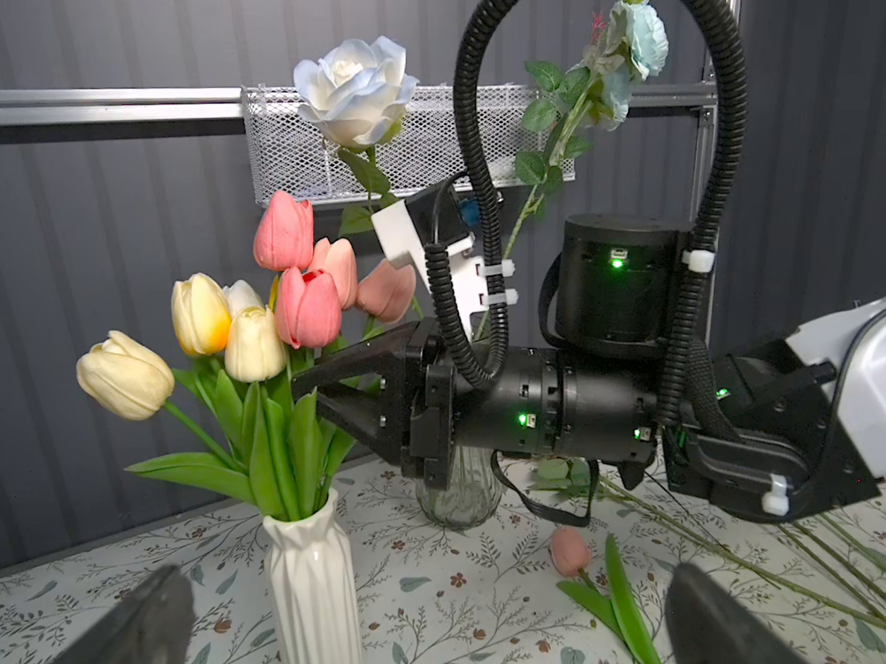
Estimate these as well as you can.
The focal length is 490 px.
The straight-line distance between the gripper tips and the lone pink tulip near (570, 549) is 437 mm.
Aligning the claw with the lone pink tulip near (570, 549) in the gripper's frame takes 143 mm right and 319 mm down.
